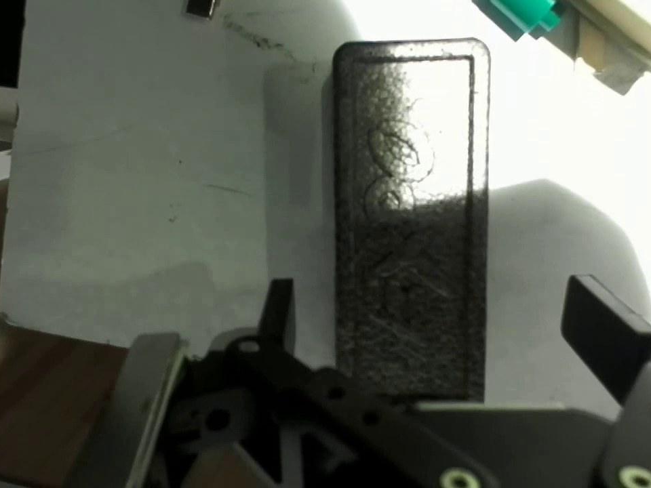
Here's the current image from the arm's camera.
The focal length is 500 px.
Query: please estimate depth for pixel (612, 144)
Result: 17.0 cm
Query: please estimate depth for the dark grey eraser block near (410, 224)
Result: 16.5 cm
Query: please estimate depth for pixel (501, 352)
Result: 18.5 cm
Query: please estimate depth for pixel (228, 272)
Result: 19.9 cm
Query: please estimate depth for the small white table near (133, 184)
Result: 20.3 cm
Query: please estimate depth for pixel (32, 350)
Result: 45.9 cm
